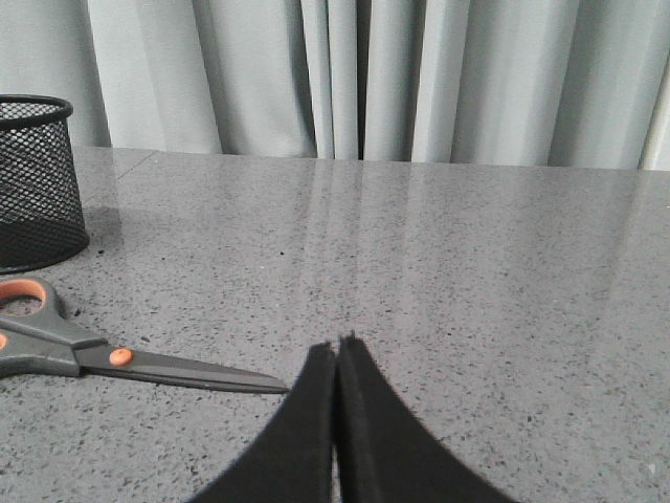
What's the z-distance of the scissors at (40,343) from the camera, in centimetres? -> 24.7
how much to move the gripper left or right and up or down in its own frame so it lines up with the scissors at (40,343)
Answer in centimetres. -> left: 14.2, then down: 6.2
